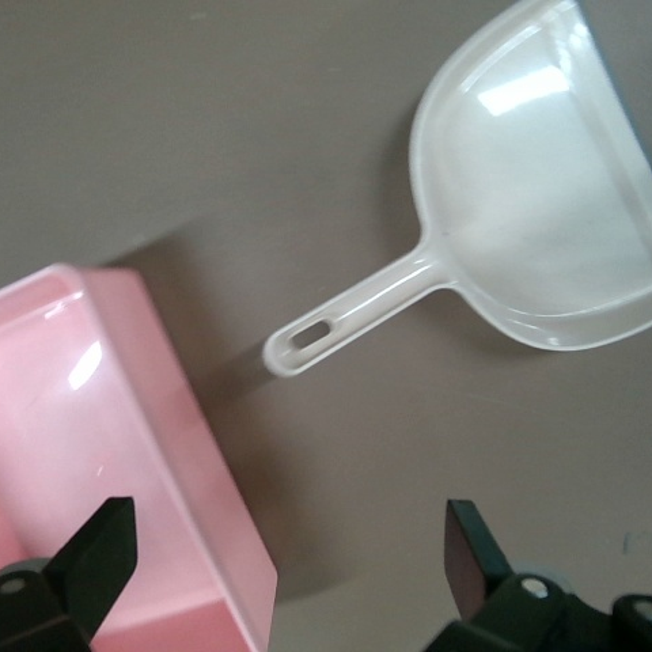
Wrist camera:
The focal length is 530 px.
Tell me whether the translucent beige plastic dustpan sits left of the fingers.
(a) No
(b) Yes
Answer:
a
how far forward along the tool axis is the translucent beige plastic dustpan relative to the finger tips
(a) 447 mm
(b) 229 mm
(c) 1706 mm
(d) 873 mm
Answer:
b
